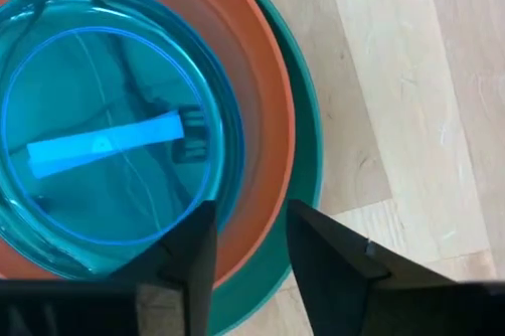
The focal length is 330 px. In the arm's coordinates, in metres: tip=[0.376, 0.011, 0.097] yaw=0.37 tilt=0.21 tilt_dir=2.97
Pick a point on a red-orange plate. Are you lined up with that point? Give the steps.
Red-orange plate: pixel (263, 116)
Going straight down, the gripper lands at: (259, 169)
Gap right in the image ≈ 0.001 m
Gap up in the image ≈ 0.025 m
Image right, in the arm's axes = (cos(yaw), sin(yaw)) = (cos(0.37), sin(0.37)) = (0.932, 0.362)
Image up, in the arm's axes = (-sin(yaw), cos(yaw)) = (-0.362, 0.932)
Move = gap right * image right + gap up * image up = 0.001 * (0.932, 0.362) + 0.025 * (-0.362, 0.932) = (-0.008, 0.024) m
New position = tip + move = (0.376, 0.011) + (-0.008, 0.024) = (0.368, 0.035) m
Length of the move = sqrt((-0.008)^2 + 0.024^2) = 0.025 m
Lined up (within 0.02 m)? 0.025 >= 0.02, so no
